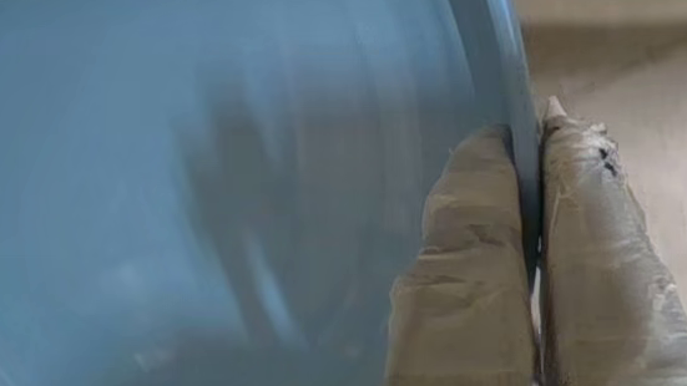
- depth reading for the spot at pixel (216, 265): 196 millimeters.
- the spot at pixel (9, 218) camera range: 216 millimeters.
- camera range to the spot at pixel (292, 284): 187 millimeters.
